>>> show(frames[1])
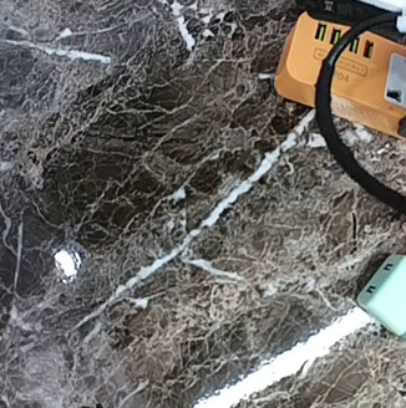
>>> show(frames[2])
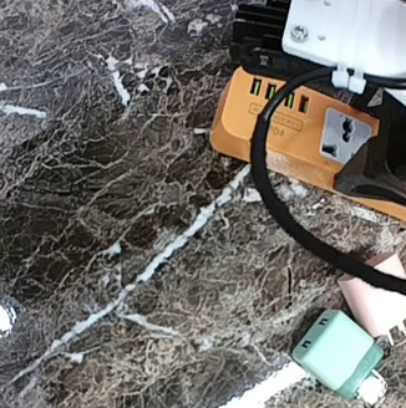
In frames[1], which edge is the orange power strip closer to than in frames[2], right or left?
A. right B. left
A. right
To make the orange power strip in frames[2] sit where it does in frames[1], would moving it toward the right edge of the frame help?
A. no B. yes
B. yes
